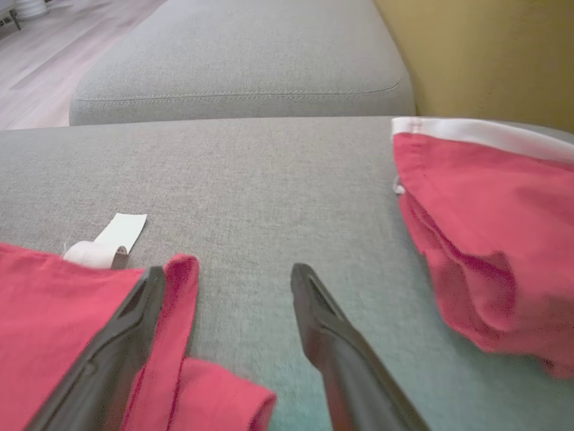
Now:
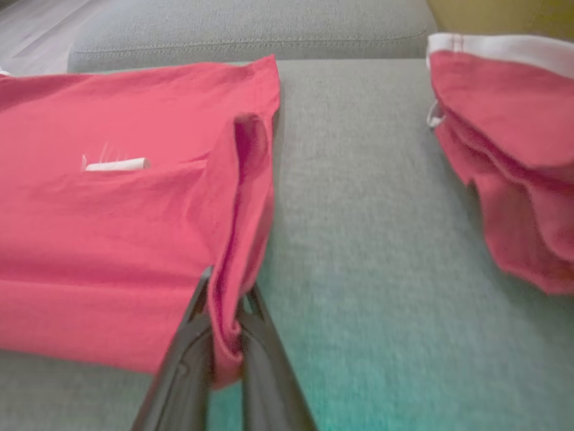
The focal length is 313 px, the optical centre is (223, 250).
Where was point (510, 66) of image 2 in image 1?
[459, 145]
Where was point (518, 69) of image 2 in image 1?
[466, 148]
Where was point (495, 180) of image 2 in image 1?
[441, 255]
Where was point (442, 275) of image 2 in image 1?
[404, 331]
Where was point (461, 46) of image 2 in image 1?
[419, 129]
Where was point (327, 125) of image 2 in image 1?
[309, 191]
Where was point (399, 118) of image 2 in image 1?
[370, 184]
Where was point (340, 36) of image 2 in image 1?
[321, 89]
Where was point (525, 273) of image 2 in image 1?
[467, 332]
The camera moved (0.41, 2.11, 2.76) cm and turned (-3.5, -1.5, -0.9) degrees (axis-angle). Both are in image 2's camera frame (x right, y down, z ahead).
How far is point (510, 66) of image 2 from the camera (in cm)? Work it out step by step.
Match in image 1: (459, 145)
Lens distortion: too large to triangulate
Depth by eye ≈ 15.1 cm
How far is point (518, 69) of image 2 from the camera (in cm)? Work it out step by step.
Match in image 1: (466, 148)
Lens distortion: too large to triangulate
Depth by eye ≈ 15.0 cm
